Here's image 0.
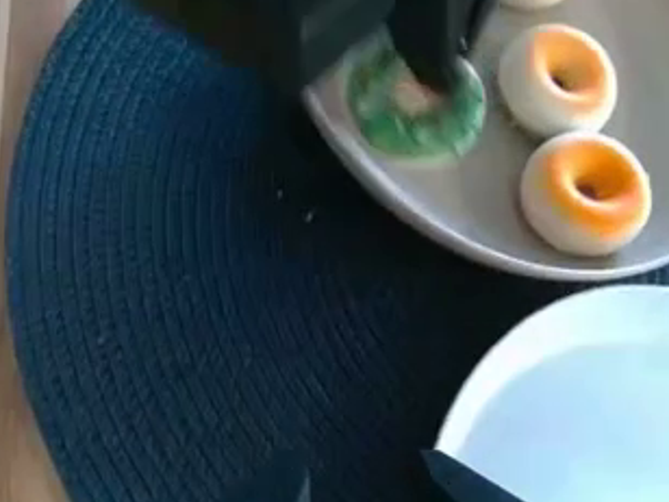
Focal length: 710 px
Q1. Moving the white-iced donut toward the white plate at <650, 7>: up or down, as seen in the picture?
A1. up

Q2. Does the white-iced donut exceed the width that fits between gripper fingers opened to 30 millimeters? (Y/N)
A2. Y

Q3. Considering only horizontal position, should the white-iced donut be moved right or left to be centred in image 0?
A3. left

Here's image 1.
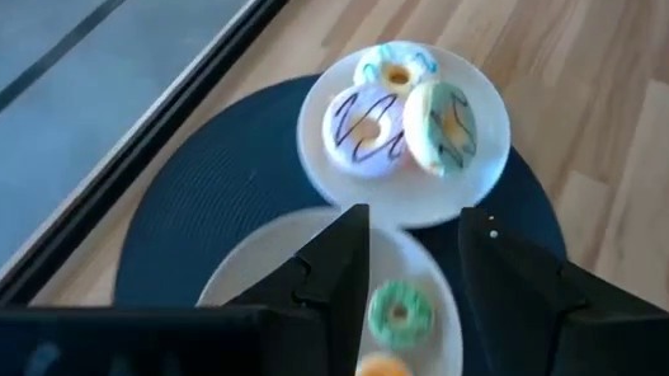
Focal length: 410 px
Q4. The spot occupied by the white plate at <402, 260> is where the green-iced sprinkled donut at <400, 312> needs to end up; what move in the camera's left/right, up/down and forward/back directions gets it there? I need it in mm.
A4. right by 3 millimeters; up by 33 millimeters; forward by 20 millimeters

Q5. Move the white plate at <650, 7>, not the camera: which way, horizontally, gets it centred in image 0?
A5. left

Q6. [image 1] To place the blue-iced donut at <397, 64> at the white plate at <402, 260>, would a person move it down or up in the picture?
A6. down

